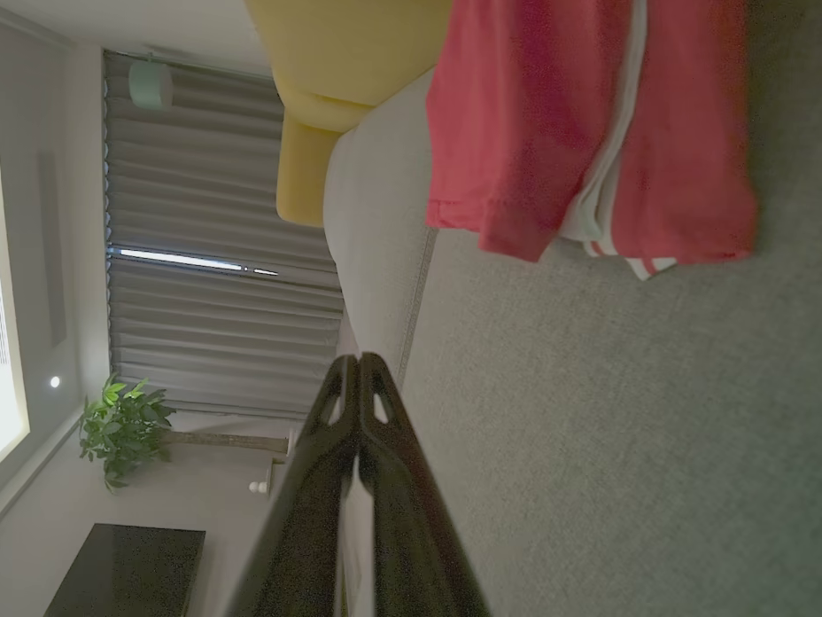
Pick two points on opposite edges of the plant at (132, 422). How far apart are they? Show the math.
Actual span: about 70.3 cm
Opposite edges: (89, 460), (163, 396)
Apparent span = sqrt((163 - 89)^2 + (460 - 396)^2) = 98 px
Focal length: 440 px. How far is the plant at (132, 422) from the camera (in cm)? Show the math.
Distance = focal length * actual span / apparent span = 440 * 70.3 / 98 = 315.6 cm
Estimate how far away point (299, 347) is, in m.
4.022
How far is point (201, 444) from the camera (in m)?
3.566
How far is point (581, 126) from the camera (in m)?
0.138
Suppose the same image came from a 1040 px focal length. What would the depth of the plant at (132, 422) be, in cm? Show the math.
Distance = focal length * actual span / apparent span = 1040 * 70.3 / 98 = 746.0 cm
